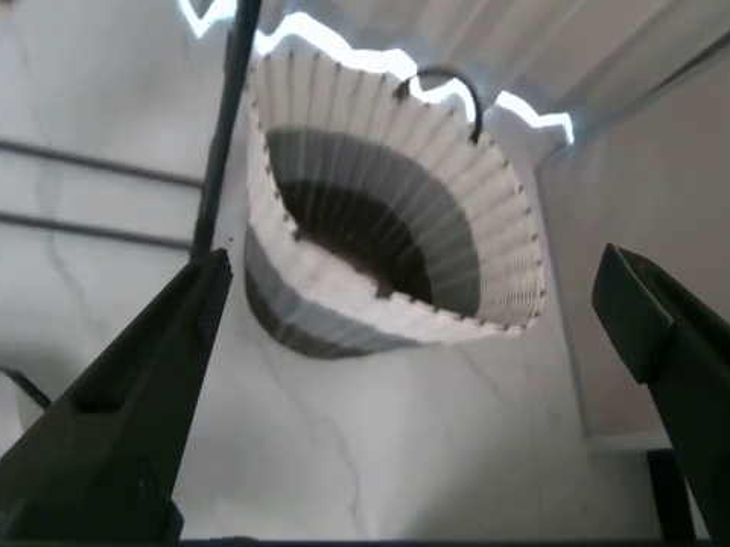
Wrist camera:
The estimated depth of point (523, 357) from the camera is 119.2 cm.
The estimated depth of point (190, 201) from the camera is 100.6 cm.
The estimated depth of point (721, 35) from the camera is 114.1 cm.
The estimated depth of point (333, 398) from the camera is 98.5 cm.
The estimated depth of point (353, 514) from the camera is 92.6 cm.
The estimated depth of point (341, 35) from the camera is 127.7 cm.
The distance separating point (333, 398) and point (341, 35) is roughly 91.7 cm.
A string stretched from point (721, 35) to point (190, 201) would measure 128.5 cm.
